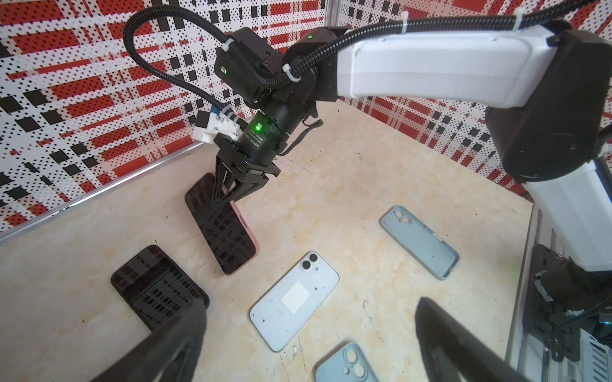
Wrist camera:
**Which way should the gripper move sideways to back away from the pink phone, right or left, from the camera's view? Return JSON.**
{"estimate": "right"}

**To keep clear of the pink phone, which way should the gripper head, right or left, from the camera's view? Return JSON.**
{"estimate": "right"}

